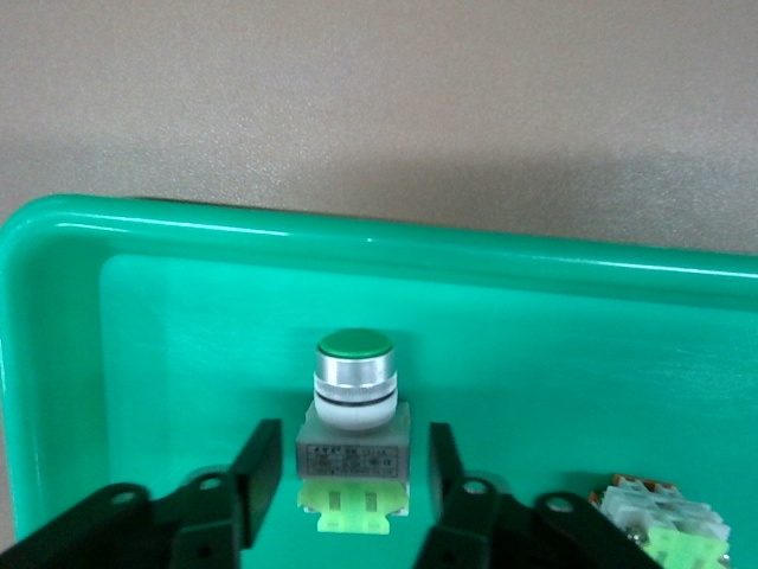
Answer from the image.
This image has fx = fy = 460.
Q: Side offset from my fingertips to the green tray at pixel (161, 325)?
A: 7.1 centimeters left, more or less.
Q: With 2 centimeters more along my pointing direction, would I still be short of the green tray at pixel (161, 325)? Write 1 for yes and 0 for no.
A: 0
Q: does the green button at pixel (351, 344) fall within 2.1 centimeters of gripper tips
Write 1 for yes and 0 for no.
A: 0
